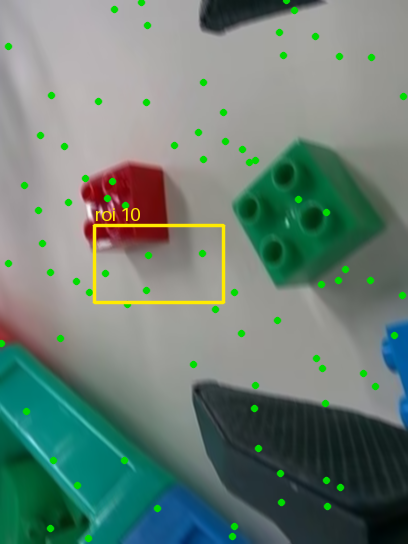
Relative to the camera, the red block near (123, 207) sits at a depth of 20.9 cm.
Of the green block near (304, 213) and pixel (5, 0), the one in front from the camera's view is the green block near (304, 213).
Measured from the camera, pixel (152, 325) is 22.1 cm away.
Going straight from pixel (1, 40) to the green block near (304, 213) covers 24.9 cm.
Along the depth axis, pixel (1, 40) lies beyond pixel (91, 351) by 5.0 cm.
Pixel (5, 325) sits 31.1 cm from the camera.
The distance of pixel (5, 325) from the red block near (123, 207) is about 14.6 cm.
